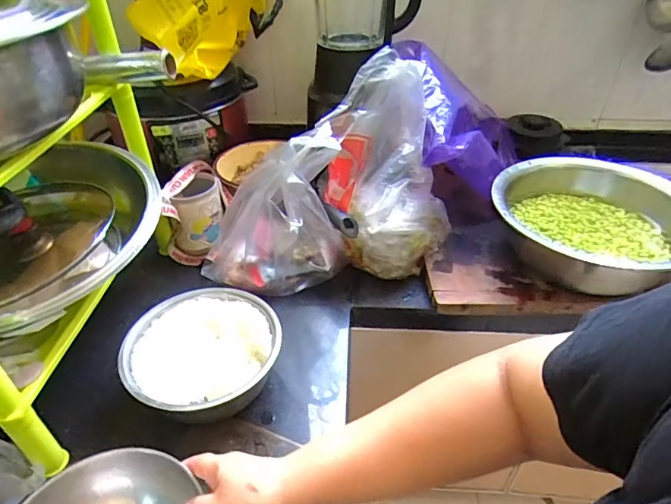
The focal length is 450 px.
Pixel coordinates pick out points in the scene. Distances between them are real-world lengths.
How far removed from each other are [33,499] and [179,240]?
18.78 inches

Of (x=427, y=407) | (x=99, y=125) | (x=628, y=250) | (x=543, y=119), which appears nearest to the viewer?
(x=427, y=407)

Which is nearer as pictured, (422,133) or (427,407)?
(427,407)

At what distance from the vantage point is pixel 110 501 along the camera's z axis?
414 millimetres

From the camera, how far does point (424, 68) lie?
29.86 inches

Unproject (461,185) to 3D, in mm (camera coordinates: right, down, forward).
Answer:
(229, -120, 820)

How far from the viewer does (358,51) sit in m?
0.854

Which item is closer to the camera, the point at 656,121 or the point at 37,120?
the point at 37,120

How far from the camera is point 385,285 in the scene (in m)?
0.739

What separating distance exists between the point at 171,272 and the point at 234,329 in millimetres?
287

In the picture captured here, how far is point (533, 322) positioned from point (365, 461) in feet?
1.468

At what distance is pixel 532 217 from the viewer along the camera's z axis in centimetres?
76.9

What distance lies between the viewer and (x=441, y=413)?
1.184ft

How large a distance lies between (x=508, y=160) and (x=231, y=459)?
2.811ft

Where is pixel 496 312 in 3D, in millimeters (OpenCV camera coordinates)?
(241, 91, 681)

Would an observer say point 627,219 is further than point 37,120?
Yes

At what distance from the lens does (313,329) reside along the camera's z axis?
827 millimetres

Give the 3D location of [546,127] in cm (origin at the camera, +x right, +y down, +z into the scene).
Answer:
(48.6, -28.8, 104.6)

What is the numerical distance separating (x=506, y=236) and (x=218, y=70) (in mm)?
600

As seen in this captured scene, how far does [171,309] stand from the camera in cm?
60.1

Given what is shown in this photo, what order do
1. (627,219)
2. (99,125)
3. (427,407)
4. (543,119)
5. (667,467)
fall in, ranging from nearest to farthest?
(667,467) → (427,407) → (627,219) → (99,125) → (543,119)

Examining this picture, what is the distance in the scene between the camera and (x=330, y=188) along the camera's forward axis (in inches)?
30.02

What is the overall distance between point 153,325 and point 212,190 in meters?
0.265
